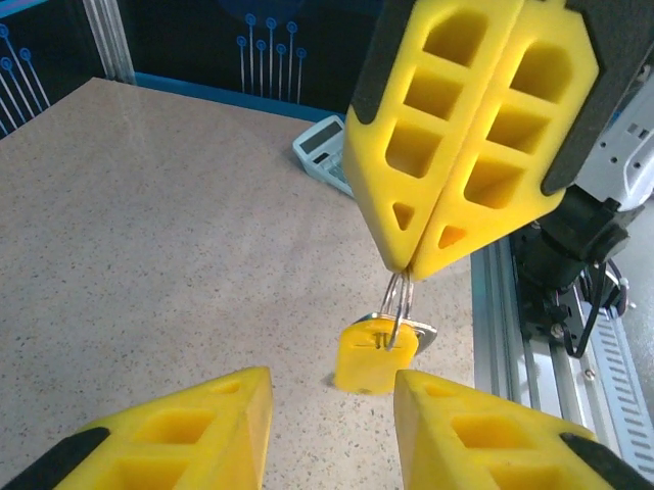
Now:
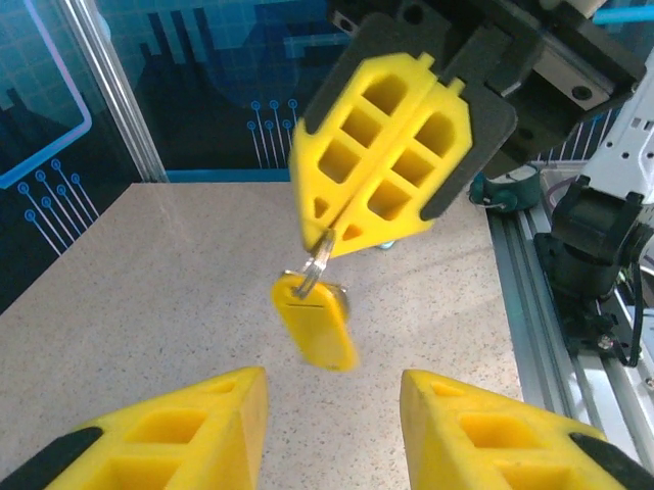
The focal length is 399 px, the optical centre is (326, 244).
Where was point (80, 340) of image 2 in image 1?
[14, 240]
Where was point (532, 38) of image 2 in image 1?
moved
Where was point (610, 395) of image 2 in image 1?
[552, 380]
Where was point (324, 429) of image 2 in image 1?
[277, 373]
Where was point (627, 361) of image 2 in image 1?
[574, 352]
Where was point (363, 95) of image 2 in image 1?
moved
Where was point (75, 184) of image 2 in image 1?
[24, 61]
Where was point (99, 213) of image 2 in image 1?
[50, 103]
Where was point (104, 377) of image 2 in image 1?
[40, 285]
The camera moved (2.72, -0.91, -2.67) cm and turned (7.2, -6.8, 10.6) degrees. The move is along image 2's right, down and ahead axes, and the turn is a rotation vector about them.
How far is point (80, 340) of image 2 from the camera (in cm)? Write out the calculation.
In image 1: (14, 240)
Lens distortion: small
Corrected for the turn = (14, 240) rotated by (-7.2, 6.8, -10.6) degrees = (89, 338)
Disparity in x = 89 − 80 = 9 px, too small to triangulate
Depth by eye ≈ 52.1 cm
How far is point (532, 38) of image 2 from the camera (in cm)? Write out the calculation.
In image 1: it moved, so can't triangulate
Depth by eye ≈ 10.8 cm
